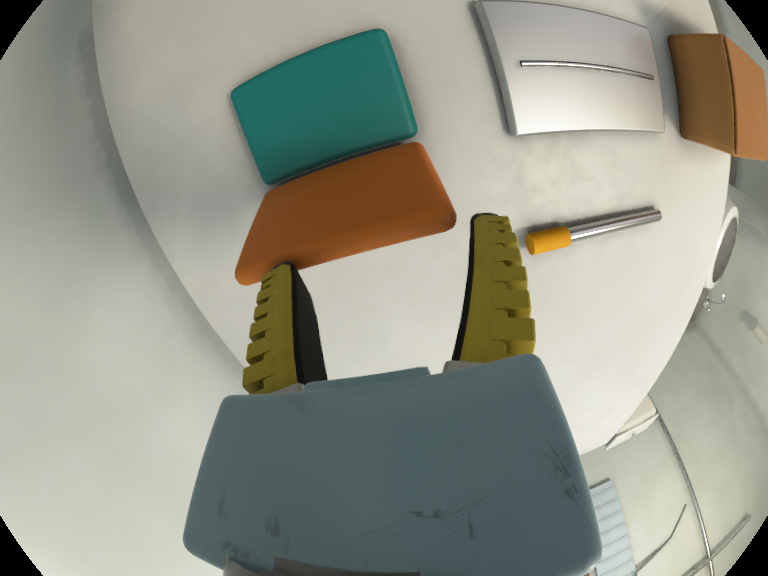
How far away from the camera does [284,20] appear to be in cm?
13.5

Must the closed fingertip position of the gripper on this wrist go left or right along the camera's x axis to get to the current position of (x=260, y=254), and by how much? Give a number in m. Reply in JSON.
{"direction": "left", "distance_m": 0.075}

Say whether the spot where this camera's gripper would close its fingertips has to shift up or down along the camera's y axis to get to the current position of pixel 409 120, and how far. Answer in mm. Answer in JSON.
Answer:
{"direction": "up", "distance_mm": 114}

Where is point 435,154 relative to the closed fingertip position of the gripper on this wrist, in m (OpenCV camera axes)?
(0.044, -0.100, 0.067)

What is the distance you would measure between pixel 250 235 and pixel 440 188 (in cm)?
12.8

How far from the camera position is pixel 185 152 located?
197 millimetres

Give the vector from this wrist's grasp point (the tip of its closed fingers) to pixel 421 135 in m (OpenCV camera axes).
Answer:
(0.031, -0.113, 0.058)

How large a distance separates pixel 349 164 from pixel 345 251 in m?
0.09

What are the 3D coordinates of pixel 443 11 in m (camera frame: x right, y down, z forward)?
(0.049, -0.225, 0.132)

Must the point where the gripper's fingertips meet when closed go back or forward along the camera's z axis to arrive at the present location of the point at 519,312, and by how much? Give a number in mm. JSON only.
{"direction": "back", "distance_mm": 69}

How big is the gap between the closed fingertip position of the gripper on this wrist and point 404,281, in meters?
0.14

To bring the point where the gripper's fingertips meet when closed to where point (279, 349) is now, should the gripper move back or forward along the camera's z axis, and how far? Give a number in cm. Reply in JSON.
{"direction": "back", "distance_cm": 5.5}

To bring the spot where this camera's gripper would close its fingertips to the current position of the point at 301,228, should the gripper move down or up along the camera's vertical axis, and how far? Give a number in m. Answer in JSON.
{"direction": "up", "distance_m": 0.021}

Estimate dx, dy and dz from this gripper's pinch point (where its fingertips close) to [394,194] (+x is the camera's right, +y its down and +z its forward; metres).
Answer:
(0.006, -0.039, 0.006)

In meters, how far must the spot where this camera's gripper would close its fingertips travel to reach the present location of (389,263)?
0.13

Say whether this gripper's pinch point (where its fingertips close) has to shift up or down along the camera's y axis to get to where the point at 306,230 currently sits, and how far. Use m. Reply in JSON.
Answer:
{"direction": "up", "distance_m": 0.019}

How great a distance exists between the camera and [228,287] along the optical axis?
288mm

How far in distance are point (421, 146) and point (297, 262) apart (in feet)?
0.40

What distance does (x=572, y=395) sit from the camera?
1.376 feet

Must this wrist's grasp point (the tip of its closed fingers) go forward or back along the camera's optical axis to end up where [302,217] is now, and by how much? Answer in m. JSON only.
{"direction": "forward", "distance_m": 0.019}
